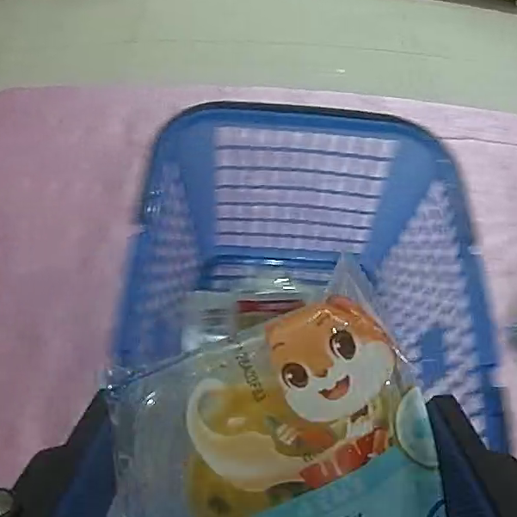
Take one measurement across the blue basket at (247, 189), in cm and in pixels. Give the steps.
Real size ≈ 17.8 cm
Edges: (140, 215), (485, 292)
Size in the image = √((485 − 140)² + (292 − 215)²) = 353 px
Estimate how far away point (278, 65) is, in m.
1.212
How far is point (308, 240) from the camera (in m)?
0.385
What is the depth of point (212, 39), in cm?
125.5
